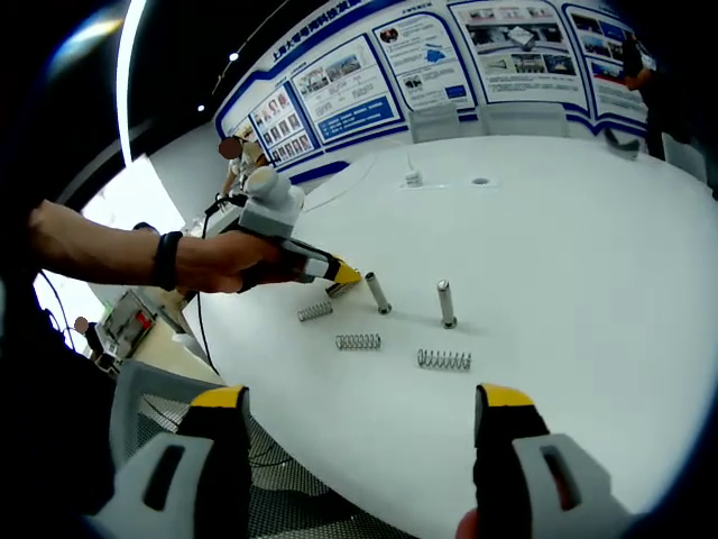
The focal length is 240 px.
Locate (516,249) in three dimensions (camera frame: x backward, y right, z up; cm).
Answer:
(-27.6, 21.1, 3.9)

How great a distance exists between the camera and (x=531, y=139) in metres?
0.628

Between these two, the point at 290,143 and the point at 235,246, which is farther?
the point at 290,143

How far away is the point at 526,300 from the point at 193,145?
16.997ft

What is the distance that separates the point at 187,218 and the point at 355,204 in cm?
429.8

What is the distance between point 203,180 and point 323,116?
2807mm

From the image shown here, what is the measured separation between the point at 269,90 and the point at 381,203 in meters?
3.207

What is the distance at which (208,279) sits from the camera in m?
0.211

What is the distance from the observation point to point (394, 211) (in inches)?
19.41

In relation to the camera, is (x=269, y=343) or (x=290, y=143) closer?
(x=269, y=343)

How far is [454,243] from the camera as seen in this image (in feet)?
1.109

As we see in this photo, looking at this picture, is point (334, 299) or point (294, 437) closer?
point (294, 437)

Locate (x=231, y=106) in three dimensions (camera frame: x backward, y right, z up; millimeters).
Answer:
(-2749, -2251, 2934)

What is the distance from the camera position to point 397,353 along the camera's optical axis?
237 millimetres

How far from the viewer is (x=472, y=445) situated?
138mm

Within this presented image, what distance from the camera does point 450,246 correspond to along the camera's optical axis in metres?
0.335

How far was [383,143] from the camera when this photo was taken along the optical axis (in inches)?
88.34

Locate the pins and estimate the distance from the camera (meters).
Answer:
(448, 302), 0.215 meters
